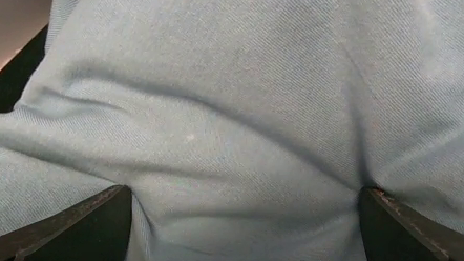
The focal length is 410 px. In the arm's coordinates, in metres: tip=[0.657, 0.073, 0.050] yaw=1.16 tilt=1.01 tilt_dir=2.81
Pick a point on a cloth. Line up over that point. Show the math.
Cloth: at (260, 57)
Spot straight below the gripper: (243, 196)
Gap right in the picture ~ 0.010 m
Gap up in the picture ~ 0.042 m
Picture right, in the arm's axes = (cos(yaw), sin(yaw)) = (cos(1.16), sin(1.16)) = (0.399, 0.917)
Picture up, in the arm's axes = (-sin(yaw), cos(yaw)) = (-0.917, 0.399)
Move = gap right * picture right + gap up * picture up = 0.010 * (0.399, 0.917) + 0.042 * (-0.917, 0.399) = (-0.035, 0.026) m
Target = tip + move = (0.657, 0.073) + (-0.035, 0.026) = (0.622, 0.099) m
Distance to move = sqrt((-0.035)**2 + 0.026**2) = 0.044 m
Already lined up (within 0.02 m)? 0.044 >= 0.02, so no
